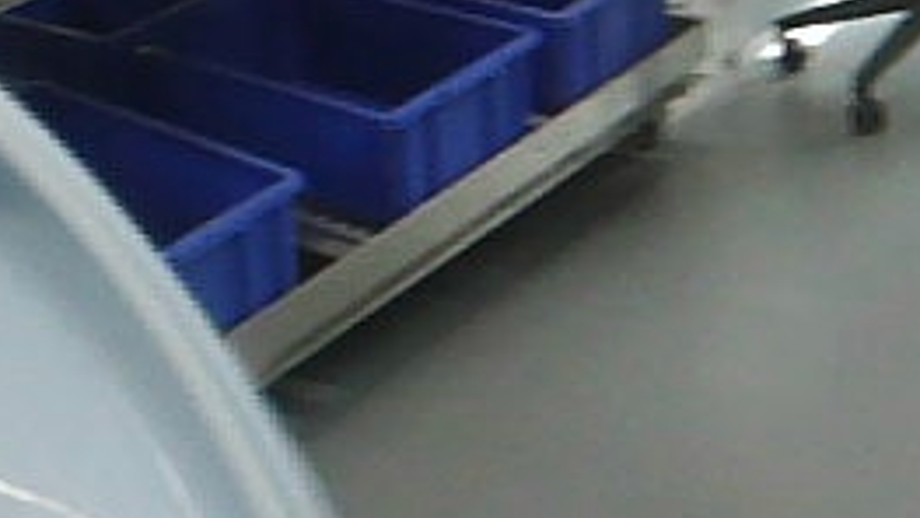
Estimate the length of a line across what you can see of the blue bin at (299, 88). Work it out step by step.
Real size: about 49.0 cm
Edges: (144, 50), (511, 142)
Apparent size = sqrt((511 - 144)^2 + (142 - 50)^2) = 378 px
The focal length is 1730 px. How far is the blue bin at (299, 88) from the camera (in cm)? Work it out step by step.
Depth = focal length * real size / apparent size = 1730 * 49.0 / 378 = 224.3 cm
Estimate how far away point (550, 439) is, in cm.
212.6
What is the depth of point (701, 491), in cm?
197.2
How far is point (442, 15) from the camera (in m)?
2.277
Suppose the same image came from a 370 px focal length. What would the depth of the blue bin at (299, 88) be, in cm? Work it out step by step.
Depth = focal length * real size / apparent size = 370 * 49.0 / 378 = 48.0 cm
